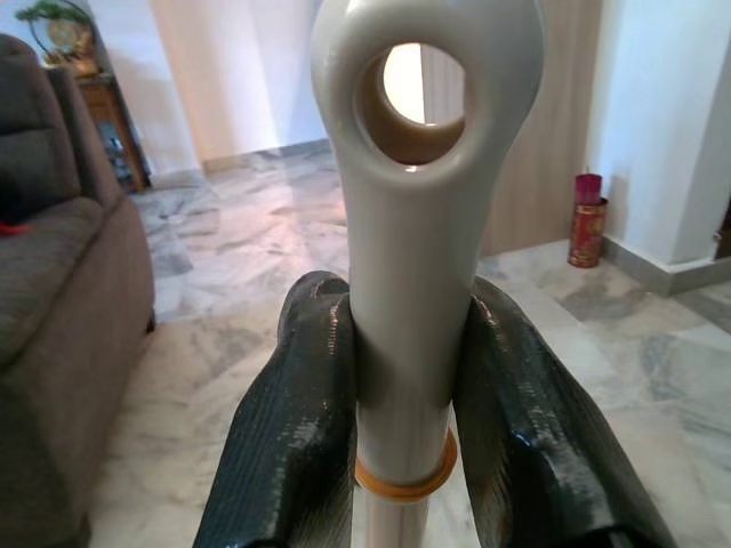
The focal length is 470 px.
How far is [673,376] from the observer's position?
1.13 metres

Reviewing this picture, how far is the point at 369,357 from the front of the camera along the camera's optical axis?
0.263ft

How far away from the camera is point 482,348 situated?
0.08 metres

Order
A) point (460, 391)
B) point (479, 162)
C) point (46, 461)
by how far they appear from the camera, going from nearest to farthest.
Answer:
point (479, 162) → point (460, 391) → point (46, 461)

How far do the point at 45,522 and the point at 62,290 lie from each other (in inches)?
16.86

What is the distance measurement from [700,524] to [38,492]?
118.5 centimetres

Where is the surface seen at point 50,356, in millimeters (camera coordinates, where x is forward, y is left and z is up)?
(859, 587, -155)

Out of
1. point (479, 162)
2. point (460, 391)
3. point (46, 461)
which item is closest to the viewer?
point (479, 162)

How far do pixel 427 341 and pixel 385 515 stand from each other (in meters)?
0.06

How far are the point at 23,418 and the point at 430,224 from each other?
0.99 meters

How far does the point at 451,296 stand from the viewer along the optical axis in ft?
0.24

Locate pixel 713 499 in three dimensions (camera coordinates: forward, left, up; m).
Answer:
(0.859, -0.637, -0.418)

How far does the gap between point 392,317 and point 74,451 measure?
1.04m

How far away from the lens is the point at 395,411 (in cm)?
8.6

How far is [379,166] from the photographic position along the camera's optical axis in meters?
0.06

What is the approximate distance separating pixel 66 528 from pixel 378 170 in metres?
1.11

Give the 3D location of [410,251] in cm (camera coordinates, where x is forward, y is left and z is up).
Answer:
(6.7, -0.6, 0.3)

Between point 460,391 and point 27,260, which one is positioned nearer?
point 460,391

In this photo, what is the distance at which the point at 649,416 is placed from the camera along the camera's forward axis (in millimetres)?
1034

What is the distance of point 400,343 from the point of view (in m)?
0.08

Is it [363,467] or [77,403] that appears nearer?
[363,467]

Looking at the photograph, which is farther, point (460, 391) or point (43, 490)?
point (43, 490)

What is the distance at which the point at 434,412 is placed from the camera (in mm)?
90
